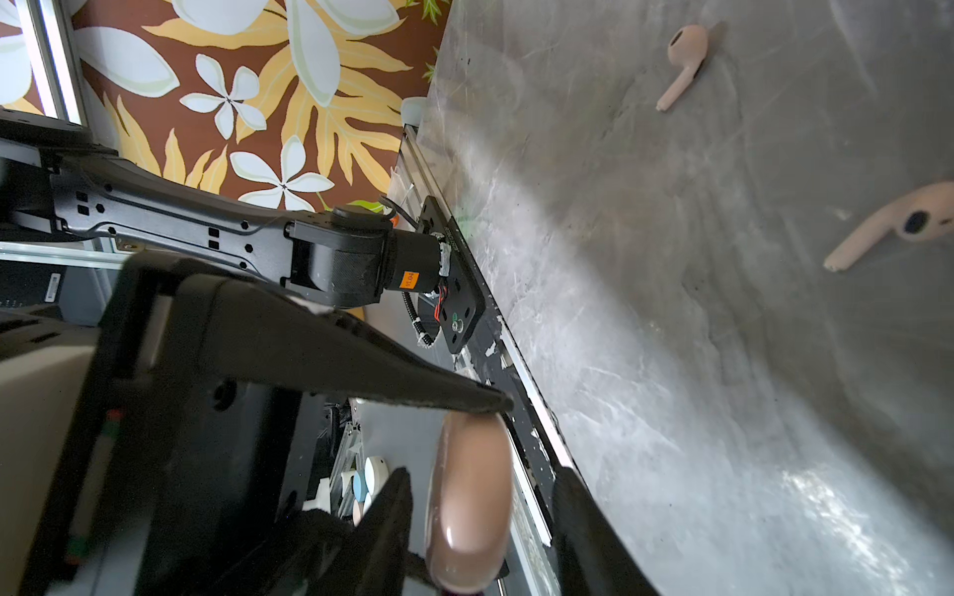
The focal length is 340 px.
Seen from the camera, does reaching the orange sticker at <409, 282> from its right put the hand between the pale pink stemmed plastic earbud at <687, 50> and the orange sticker at <409, 282>?
yes
Should a gripper that must stay clear of the orange sticker at <409, 282> avoid moving right from the pale pink stemmed plastic earbud at <687, 50>, as seen by the camera?
no
If y increases upward from the bottom of the image, is the y of the orange sticker at <409, 282> minus the y of the pale pink stemmed plastic earbud at <687, 50> positive or negative?
negative
